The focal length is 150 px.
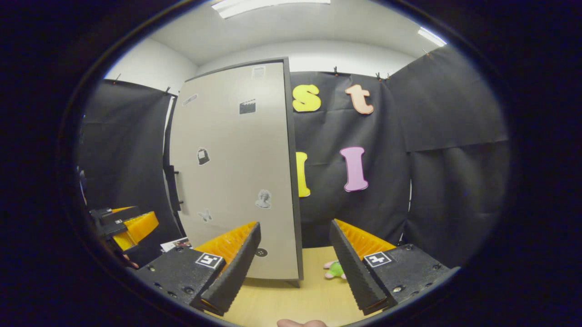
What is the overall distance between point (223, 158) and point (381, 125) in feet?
4.03

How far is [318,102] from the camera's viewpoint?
1144 mm

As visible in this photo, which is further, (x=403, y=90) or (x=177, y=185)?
(x=403, y=90)

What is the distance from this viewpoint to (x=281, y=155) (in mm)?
381

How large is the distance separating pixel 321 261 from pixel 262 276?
39.0 centimetres

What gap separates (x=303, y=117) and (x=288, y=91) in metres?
0.73

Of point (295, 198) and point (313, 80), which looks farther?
point (313, 80)

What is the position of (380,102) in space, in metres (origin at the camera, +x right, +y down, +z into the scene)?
(0.848, -0.703, 1.085)

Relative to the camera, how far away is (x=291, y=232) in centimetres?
38.2

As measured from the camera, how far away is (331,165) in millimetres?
1008

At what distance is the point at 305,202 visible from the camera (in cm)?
96.0

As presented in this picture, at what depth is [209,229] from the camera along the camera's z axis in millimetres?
391

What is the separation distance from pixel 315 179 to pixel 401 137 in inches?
35.11

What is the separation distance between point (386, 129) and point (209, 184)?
52.01 inches

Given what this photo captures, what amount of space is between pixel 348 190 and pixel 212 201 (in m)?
0.86

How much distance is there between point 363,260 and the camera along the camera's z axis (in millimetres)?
71

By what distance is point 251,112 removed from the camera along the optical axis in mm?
382

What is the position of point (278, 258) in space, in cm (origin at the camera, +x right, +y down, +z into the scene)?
(-4.5, 32.9, 38.2)

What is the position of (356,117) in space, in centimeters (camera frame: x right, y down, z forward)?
(53.5, -46.7, 108.0)

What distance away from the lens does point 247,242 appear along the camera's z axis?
4.21 inches
